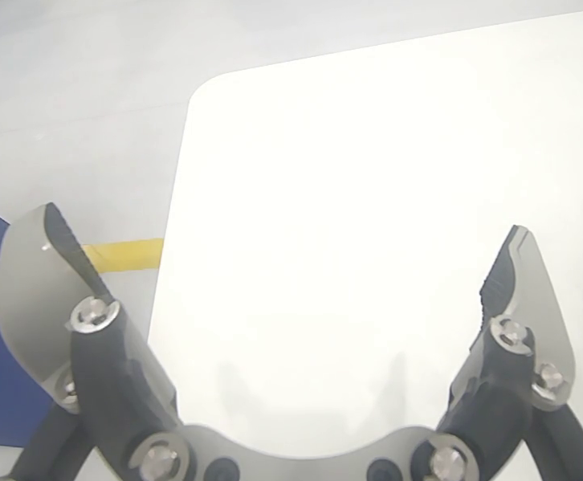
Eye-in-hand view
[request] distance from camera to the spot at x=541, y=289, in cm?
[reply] 9.6 centimetres
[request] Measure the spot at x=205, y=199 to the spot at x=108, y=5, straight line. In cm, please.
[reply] 239.7 centimetres
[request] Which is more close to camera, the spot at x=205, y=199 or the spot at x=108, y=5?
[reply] The spot at x=205, y=199
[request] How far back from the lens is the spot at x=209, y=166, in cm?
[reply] 41.8 centimetres
